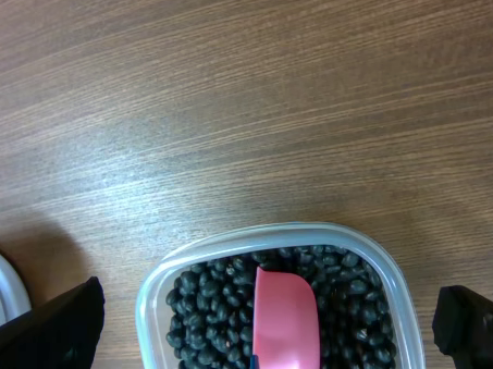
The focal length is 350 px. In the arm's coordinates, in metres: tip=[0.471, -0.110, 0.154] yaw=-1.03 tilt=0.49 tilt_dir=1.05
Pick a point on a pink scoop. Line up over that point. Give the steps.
Pink scoop: pixel (286, 327)
Going straight down, the gripper lands at: (319, 238)
Offset right in the image ≈ -0.017 m
Offset up in the image ≈ -0.047 m
Image right, in the arm's axes = (cos(yaw), sin(yaw)) = (cos(-1.03), sin(-1.03)) = (0.515, -0.857)
Image up, in the arm's axes = (-sin(yaw), cos(yaw)) = (0.857, 0.515)
Move = offset right * image right + offset up * image up = -0.017 * (0.515, -0.857) + (-0.047) * (0.857, 0.515) = (-0.049, -0.010) m
Goal = tip + move = (0.471, -0.110) + (-0.049, -0.010) = (0.422, -0.120) m
Length of the move = sqrt((-0.049)^2 + (-0.010)^2) = 0.050 m
Lined up before the move (within 0.02 m)? 0.050 >= 0.02, so no
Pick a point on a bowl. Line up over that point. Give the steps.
Bowl: pixel (262, 237)
Going straight down, the gripper lands at: (319, 238)
Offset right in the image ≈ -0.031 m
Offset up in the image ≈ -0.001 m
Image right, in the arm's axes = (cos(yaw), sin(yaw)) = (cos(-1.03), sin(-1.03)) = (0.515, -0.857)
Image up, in the arm's axes = (-sin(yaw), cos(yaw)) = (0.857, 0.515)
Move = offset right * image right + offset up * image up = -0.031 * (0.515, -0.857) + (-0.001) * (0.857, 0.515) = (-0.017, 0.026) m
Goal = tip + move = (0.471, -0.110) + (-0.017, 0.026) = (0.454, -0.084) m
Length of the move = sqrt((-0.017)^2 + 0.026^2) = 0.031 m
Lined up before the move (within 0.02 m)? 0.031 >= 0.02, so no
